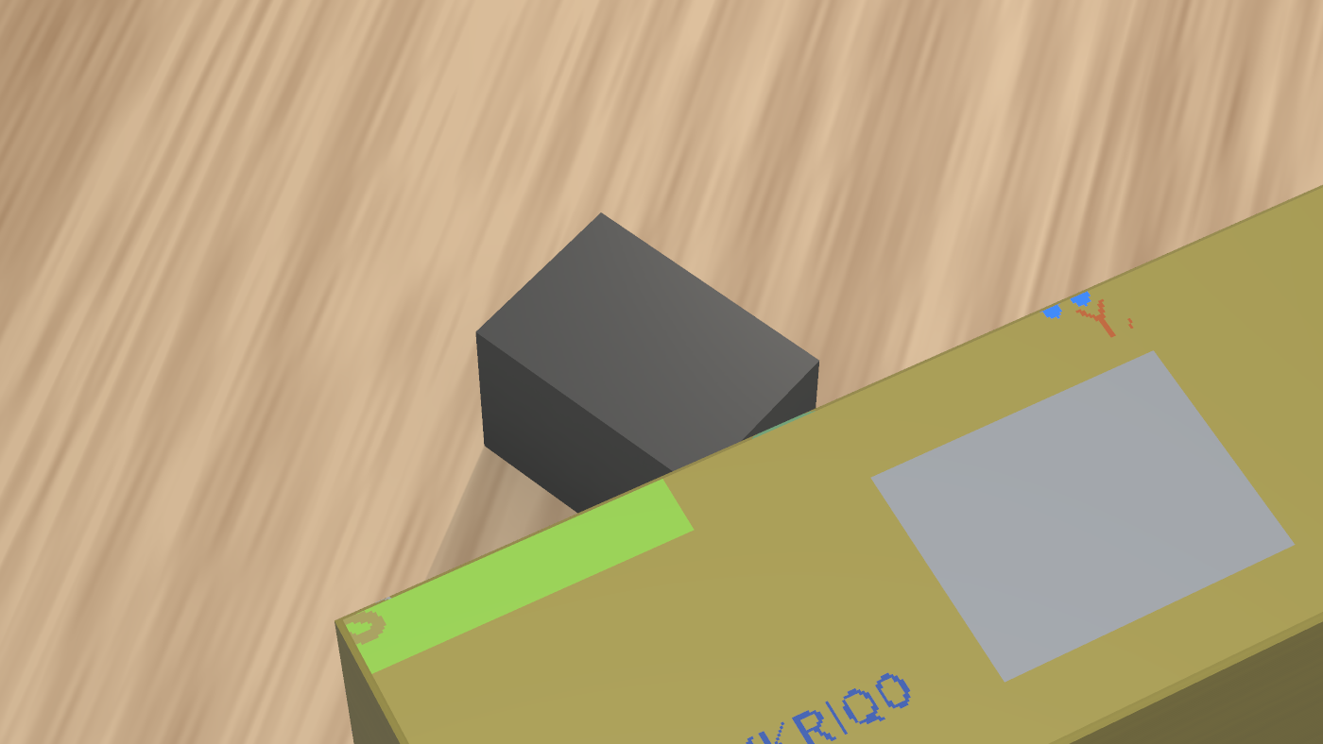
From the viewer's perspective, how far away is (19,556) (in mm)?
707

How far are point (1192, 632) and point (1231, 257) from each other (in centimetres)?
5.5

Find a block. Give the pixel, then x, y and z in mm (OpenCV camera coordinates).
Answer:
(627, 370), at (-7, 0, 681)

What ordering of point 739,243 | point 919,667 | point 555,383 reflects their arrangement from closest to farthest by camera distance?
1. point 919,667
2. point 555,383
3. point 739,243

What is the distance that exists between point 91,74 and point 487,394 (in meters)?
0.14

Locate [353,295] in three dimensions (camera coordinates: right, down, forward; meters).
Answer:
(-0.069, -0.017, 0.745)

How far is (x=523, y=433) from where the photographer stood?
2.313 feet

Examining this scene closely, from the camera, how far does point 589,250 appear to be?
2.290 ft

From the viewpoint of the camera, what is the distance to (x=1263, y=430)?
1.333 ft

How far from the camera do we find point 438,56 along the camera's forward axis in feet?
2.57

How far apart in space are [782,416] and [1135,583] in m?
0.29

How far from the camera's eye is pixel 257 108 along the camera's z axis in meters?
0.78

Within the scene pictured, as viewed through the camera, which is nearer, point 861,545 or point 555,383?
point 861,545

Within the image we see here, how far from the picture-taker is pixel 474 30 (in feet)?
2.59

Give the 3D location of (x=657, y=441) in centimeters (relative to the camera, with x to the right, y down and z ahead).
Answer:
(-0.1, 1.4, 67.2)

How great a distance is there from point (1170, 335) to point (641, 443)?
0.27 m

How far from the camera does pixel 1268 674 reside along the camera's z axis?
397 mm

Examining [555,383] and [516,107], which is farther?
[516,107]
